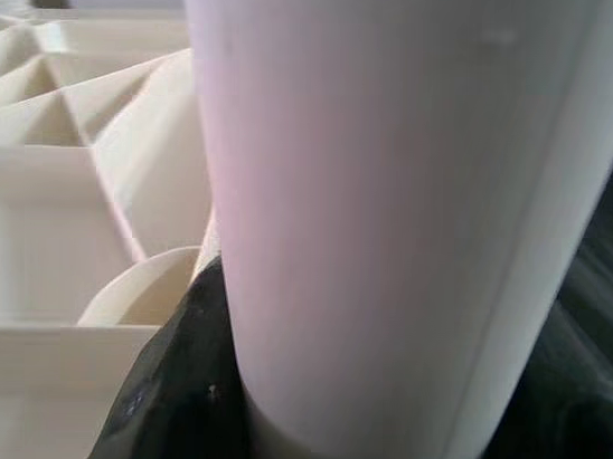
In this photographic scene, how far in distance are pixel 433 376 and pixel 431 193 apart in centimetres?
2.1

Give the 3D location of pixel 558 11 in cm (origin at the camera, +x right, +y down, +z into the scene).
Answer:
(2.2, -1.9, 3.8)

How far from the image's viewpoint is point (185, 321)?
0.07 meters

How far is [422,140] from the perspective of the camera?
44 millimetres

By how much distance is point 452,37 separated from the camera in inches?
1.54

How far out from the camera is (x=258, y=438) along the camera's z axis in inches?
2.49

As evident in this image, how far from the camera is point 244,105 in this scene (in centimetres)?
5.1

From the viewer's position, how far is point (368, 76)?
42 millimetres

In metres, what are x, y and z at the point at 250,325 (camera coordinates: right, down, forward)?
(-0.007, 0.012, 0.055)

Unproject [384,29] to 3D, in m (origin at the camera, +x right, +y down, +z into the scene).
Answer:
(0.007, -0.018, 0.040)

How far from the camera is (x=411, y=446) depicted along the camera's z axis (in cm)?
5.5

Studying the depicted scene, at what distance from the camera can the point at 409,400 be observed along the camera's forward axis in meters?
0.05

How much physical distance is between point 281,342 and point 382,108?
0.094 ft

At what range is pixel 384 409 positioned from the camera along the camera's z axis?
0.174 ft

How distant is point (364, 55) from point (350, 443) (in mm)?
45

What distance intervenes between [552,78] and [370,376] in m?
0.04

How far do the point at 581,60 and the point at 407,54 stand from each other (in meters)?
0.02
